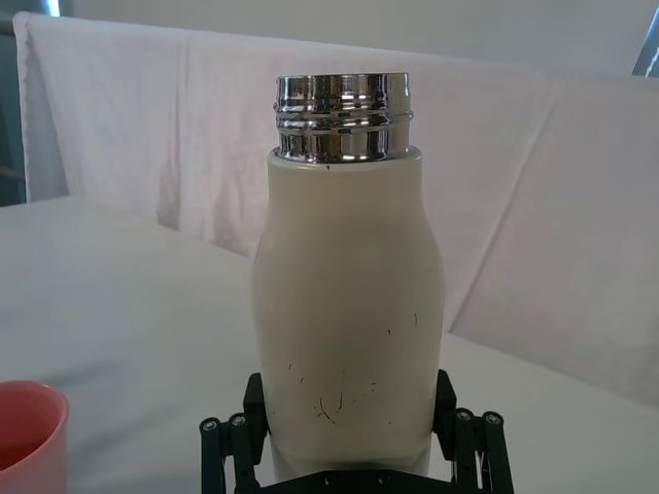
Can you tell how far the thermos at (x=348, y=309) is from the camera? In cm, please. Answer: 12.1 cm
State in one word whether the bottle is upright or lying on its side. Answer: Upright
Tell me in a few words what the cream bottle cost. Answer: Can't tell from the photo.
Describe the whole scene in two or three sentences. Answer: A cream-colored bottle with a shiny metal neck is between the black fingers of a gripper, above a white surface. Part of a pink, round-rimmed container shows at the lower left. A pale cloth hangs across the background.
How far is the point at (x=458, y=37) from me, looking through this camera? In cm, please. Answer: 65.8 cm
